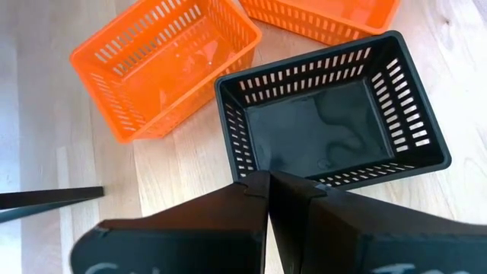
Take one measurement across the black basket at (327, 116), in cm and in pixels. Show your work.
Actual size ≈ 15.2 cm
Edge pixels: (227, 150), (426, 97)
Size in the image = sqrt((426 - 227)^2 + (150 - 97)^2) = 206 px
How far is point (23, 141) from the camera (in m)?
0.294
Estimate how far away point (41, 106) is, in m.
0.300
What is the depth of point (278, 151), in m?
0.240
